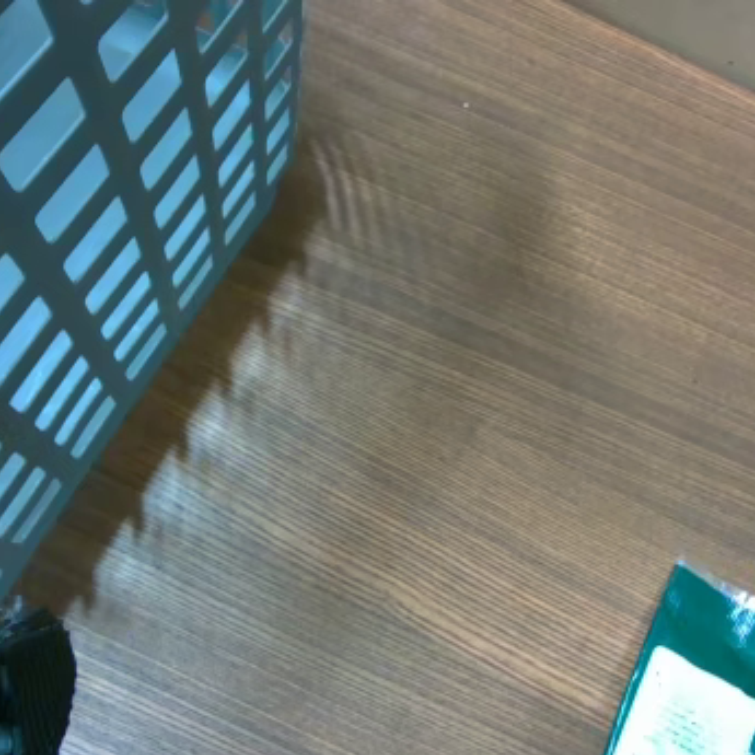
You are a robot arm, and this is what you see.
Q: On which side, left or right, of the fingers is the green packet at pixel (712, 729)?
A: My answer: right.
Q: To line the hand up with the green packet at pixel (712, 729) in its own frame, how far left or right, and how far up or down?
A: Move 114 millimeters to the right and 188 millimeters down.
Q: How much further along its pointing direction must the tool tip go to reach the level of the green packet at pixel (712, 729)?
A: About 137 millimeters.
